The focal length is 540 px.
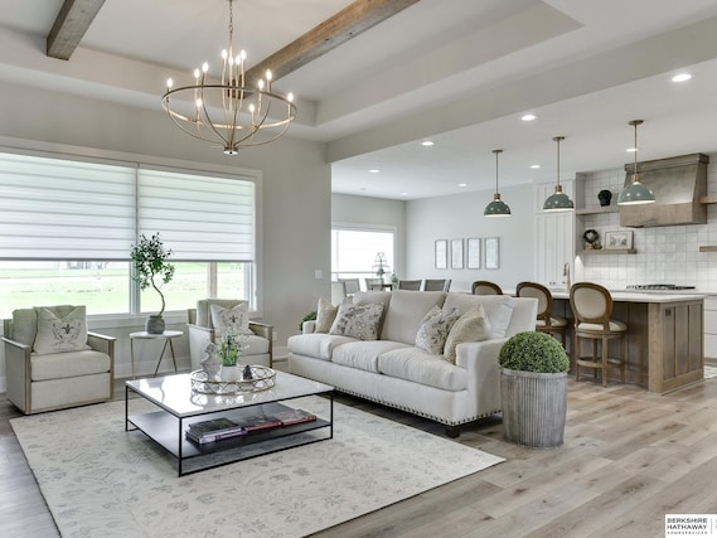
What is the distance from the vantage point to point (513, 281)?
992cm

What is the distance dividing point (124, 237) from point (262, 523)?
4066 millimetres

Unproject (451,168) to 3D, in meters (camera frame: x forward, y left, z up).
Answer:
(8.00, -1.38, 1.49)

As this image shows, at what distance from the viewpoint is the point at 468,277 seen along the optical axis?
35.2 feet

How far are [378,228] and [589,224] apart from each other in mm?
4353

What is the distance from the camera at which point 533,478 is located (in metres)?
2.98

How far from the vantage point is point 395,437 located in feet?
11.9

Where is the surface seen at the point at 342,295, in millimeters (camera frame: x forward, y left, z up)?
(10294, 314, -505)

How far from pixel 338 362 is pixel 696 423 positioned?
277 cm

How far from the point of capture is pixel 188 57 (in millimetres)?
5108

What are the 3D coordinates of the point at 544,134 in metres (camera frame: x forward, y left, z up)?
(5.97, -2.05, 1.49)

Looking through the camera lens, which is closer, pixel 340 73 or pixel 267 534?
pixel 267 534

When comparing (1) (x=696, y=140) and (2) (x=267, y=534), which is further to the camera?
(1) (x=696, y=140)

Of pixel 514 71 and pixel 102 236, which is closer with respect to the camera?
pixel 514 71

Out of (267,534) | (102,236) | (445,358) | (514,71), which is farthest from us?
(102,236)

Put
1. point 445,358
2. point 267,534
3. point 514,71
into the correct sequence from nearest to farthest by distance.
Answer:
1. point 267,534
2. point 445,358
3. point 514,71

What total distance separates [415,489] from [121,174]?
4478 millimetres

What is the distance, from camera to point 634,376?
531 cm

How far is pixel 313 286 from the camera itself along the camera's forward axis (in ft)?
23.4

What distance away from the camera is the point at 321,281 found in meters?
7.20

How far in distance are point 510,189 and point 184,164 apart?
6128 mm

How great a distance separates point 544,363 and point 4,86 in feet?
17.1

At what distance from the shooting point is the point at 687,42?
12.6ft
